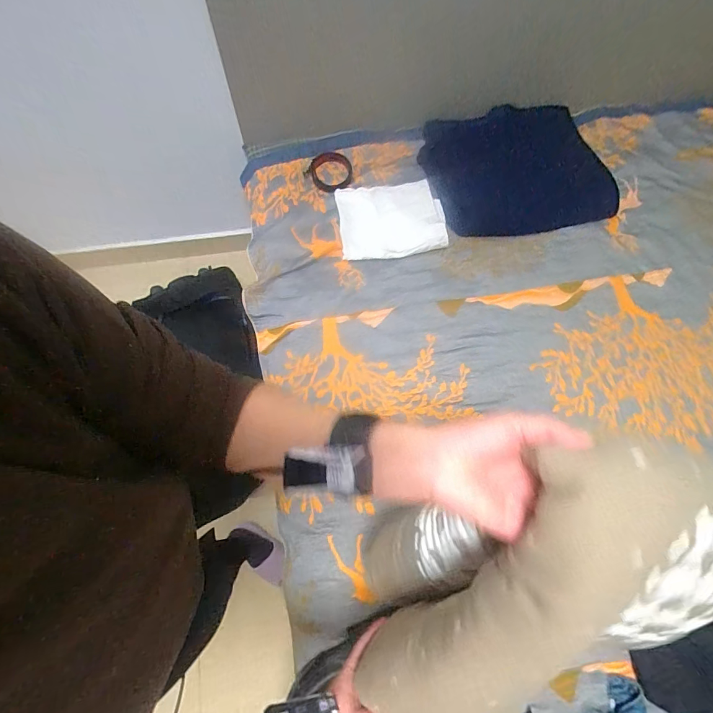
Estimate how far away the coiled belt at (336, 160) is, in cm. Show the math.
Edge pixels: (308, 171), (352, 171)
Real size: about 13.4 cm
Size in the image = 352 - 308 = 44 px
Focal length: about 390 px
Depth = focal length * real size / size in the image = 390 * 13.4 / 44 = 118.8 cm
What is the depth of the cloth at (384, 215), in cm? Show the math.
Edge pixels: (339, 226), (444, 215)
Real size: about 30.0 cm
Size in the image = sqrt((444 - 339)^2 + (226 - 215)^2) = 106 px
Depth = focal length * real size / size in the image = 390 * 30.0 / 106 = 110.4 cm
